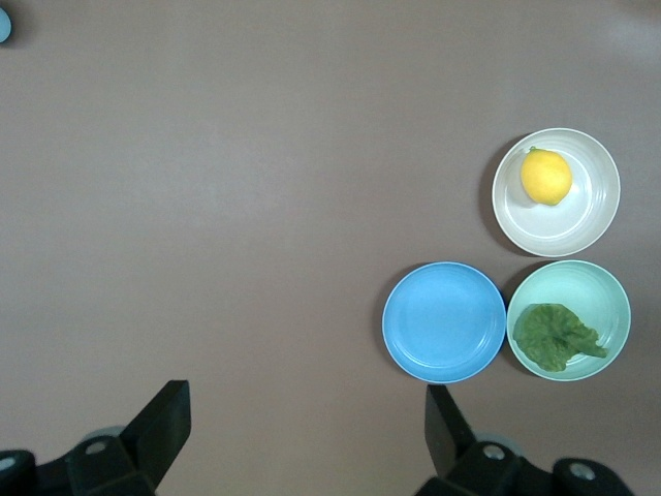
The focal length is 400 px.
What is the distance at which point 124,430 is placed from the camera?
0.378 feet

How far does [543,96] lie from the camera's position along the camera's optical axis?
626 millimetres

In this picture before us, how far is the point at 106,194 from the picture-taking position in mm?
650

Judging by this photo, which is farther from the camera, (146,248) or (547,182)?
(146,248)

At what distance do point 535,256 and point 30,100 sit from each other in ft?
2.800

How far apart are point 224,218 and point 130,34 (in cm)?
32.2

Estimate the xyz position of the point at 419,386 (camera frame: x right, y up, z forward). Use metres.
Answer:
(0.145, -0.227, 0.674)

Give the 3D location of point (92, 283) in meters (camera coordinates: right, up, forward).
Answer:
(-0.404, -0.052, 0.665)

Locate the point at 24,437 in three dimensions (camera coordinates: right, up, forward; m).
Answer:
(-0.539, -0.322, 0.692)

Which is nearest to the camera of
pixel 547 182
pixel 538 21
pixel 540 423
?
pixel 547 182

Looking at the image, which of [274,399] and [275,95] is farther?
[274,399]

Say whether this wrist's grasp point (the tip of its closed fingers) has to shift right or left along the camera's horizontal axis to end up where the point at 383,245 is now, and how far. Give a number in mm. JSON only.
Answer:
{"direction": "right", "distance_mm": 91}

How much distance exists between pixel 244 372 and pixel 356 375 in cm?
19.0

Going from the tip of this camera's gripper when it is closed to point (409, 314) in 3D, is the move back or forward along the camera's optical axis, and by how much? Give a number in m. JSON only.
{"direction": "forward", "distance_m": 0.492}

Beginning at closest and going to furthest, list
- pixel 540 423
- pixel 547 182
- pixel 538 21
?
pixel 547 182 < pixel 538 21 < pixel 540 423

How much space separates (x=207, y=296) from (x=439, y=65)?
1.725ft

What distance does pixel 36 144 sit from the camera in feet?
2.111

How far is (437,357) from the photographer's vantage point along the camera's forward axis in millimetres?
662

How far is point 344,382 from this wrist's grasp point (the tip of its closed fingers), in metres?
0.535

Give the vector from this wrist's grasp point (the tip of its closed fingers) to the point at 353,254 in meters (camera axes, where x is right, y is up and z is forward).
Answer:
(0.043, 0.059, 0.490)

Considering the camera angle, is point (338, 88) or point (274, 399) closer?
point (338, 88)

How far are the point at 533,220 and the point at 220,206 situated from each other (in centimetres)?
50.4

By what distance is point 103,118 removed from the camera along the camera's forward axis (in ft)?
2.094

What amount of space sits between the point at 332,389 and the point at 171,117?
51.7 centimetres

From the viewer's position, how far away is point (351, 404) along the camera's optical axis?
67.8cm

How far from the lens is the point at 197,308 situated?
0.666 meters

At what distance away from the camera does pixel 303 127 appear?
635 mm
